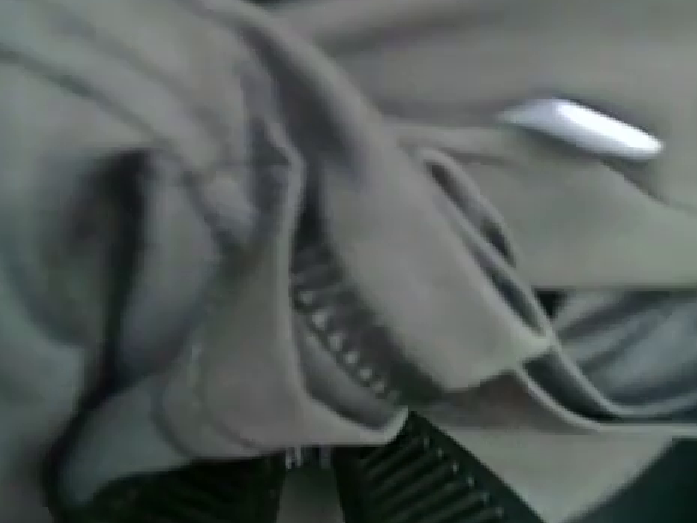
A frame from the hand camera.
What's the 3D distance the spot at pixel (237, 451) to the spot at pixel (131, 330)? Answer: 2.4 cm
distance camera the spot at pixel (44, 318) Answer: 10.2 cm
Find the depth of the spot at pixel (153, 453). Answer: 9.6 cm
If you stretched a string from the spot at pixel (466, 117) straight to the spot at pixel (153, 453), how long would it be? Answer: 6.8 cm
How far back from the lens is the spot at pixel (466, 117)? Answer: 10.5 cm
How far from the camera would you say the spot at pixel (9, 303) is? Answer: 10.1 cm
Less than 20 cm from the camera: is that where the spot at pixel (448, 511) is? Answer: yes
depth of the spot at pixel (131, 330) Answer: 10.3 cm
